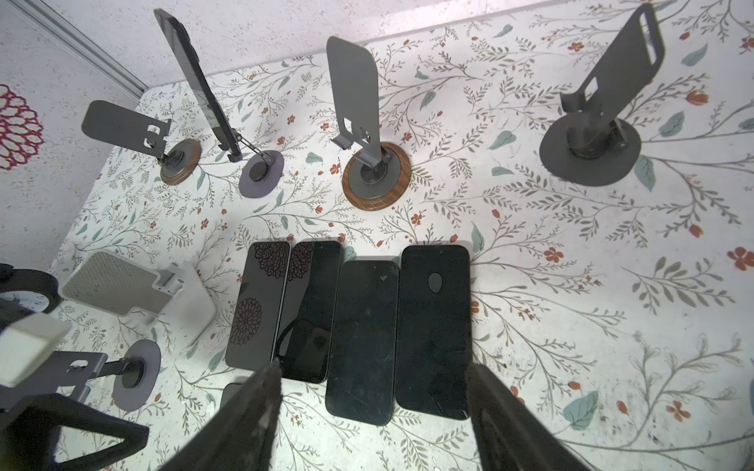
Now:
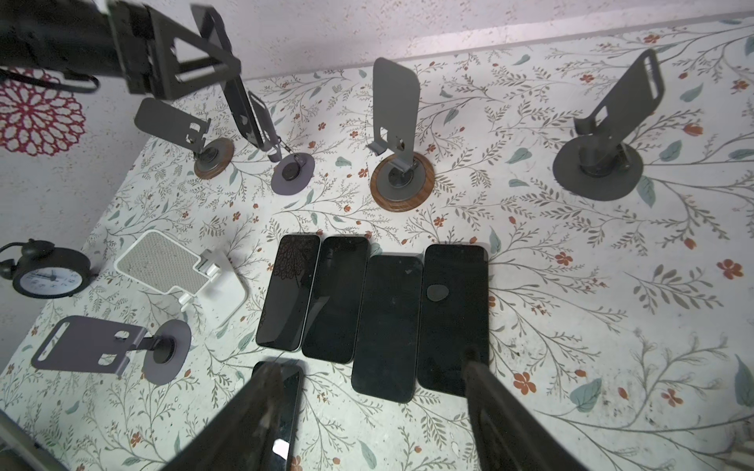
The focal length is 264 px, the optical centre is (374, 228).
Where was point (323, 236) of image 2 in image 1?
[293, 241]
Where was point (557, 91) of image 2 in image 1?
[543, 64]
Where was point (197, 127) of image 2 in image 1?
[156, 130]
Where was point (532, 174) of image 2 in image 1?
[517, 160]
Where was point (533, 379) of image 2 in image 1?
[521, 394]
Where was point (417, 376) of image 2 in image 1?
[395, 395]
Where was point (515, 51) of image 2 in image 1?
[496, 21]
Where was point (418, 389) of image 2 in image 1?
[397, 408]
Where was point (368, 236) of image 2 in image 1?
[341, 239]
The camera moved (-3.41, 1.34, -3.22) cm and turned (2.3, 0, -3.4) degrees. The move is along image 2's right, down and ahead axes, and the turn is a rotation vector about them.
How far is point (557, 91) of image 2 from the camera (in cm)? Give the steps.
In image 1: (543, 64)
Lens distortion: small, but non-square pixels can throw off triangulation
Estimated depth: about 36.2 cm
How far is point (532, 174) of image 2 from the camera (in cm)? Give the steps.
In image 1: (517, 160)
Lens distortion: small
With the camera's turn undone = (517, 160) rotated by (-2.3, 0, 3.4) degrees = (519, 180)
Parallax in x = 519 - 532 = -13 px
Pixels from centre = 519 - 374 = 145 px
Depth = (focal length * move right - pixels from centre * move ahead) / parallax = (264 * (-3.41) - 145 * (-3.22)) / (-13) = (-900.24 - (-466.9)) / (-13) = -433.34 / (-13) = 33.3 cm
